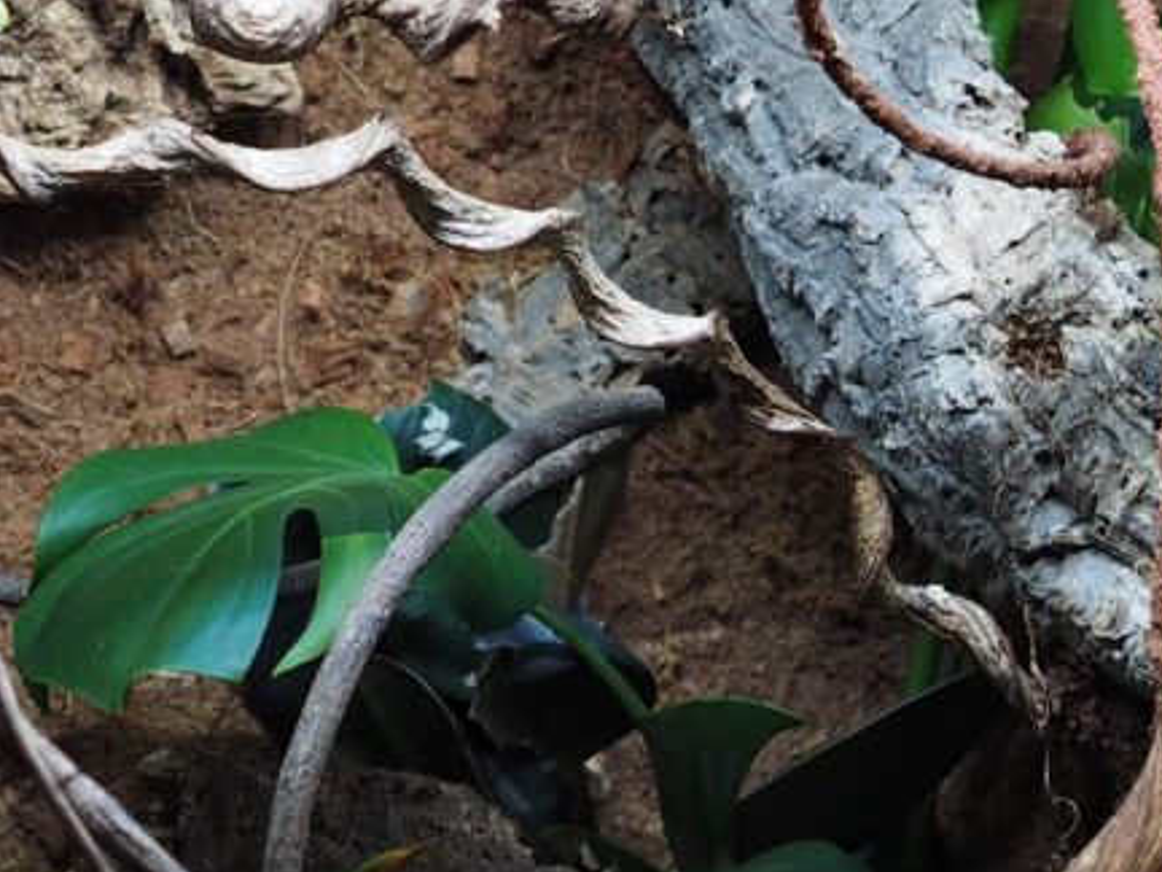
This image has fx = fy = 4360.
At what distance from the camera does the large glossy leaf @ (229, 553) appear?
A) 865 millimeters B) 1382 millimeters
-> B)
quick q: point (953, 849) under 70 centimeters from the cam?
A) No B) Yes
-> A)
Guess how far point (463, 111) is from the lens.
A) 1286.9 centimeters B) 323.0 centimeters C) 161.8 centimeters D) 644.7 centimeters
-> C)
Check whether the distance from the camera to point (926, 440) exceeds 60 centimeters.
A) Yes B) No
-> A)
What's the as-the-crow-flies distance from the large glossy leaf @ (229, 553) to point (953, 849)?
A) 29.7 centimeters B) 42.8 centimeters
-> A)
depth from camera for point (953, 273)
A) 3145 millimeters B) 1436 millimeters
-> B)
